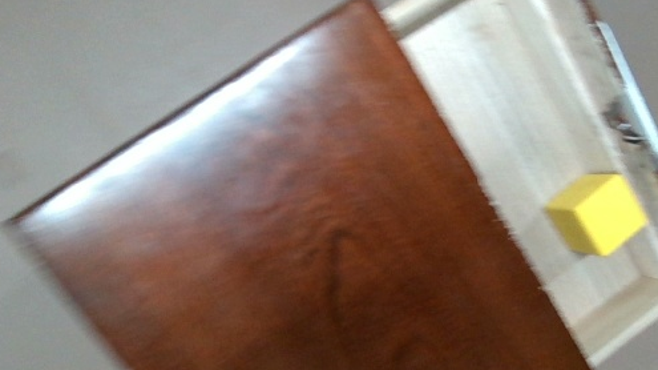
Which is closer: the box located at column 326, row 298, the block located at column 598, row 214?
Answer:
box
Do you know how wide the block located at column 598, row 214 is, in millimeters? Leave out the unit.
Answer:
65
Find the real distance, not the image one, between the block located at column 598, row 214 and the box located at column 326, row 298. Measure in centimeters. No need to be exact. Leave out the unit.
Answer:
23
